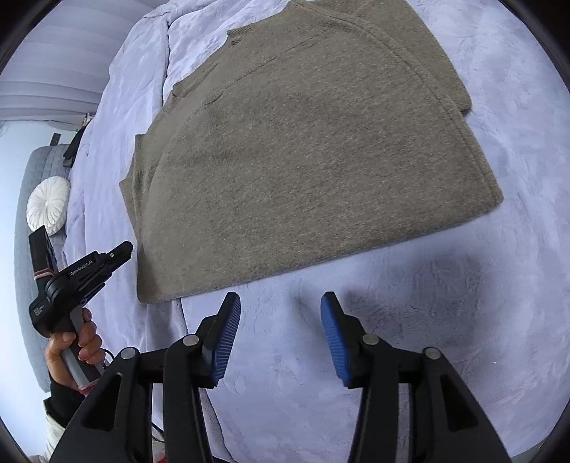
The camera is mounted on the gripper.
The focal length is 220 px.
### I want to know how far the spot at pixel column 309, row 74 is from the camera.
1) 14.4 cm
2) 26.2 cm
1

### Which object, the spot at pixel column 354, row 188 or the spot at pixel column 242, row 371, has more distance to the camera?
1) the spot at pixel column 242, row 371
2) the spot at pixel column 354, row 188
1

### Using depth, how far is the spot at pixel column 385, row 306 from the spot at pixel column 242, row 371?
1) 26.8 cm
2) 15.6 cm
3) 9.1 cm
2

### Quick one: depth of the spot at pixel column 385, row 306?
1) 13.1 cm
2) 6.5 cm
1

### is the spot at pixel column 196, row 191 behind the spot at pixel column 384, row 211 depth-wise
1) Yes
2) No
1

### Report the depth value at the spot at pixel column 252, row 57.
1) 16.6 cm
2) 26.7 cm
1

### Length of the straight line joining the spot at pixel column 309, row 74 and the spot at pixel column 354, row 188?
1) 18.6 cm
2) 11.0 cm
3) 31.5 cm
2

